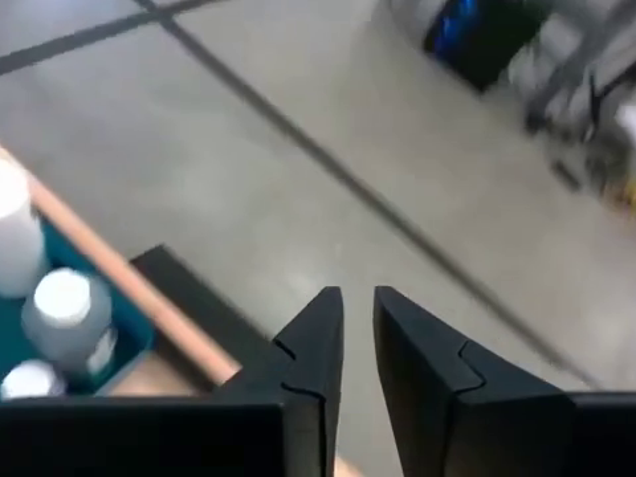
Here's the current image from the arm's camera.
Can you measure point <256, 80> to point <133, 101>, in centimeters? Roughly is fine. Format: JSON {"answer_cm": 52}
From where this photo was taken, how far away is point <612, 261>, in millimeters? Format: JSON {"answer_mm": 2057}
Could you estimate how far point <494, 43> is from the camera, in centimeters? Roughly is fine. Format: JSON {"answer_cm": 214}
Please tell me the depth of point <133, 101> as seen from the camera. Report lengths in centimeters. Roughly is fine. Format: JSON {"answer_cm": 157}
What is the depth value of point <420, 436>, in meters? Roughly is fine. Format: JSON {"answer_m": 0.07}
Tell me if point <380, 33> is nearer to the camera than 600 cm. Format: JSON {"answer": true}
